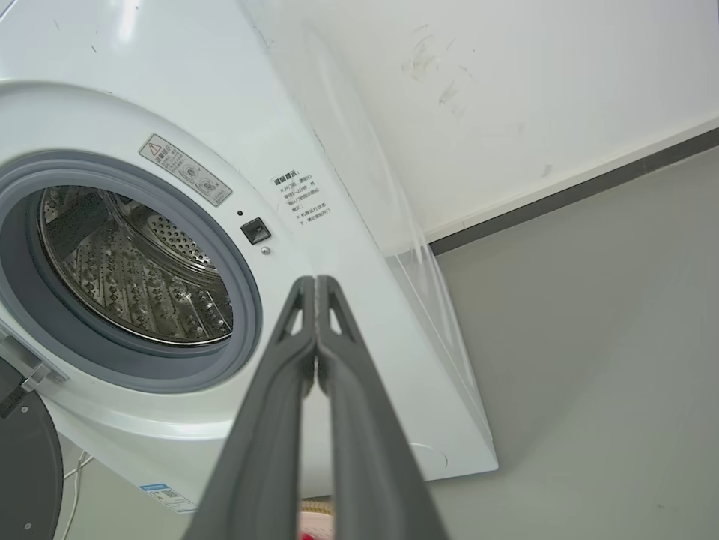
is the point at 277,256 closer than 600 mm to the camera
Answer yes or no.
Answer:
Yes.
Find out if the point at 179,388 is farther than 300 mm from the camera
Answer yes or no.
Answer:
Yes.
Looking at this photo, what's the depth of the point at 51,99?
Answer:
269 mm.
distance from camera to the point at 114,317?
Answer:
551 mm.
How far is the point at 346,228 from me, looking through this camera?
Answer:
318 mm.
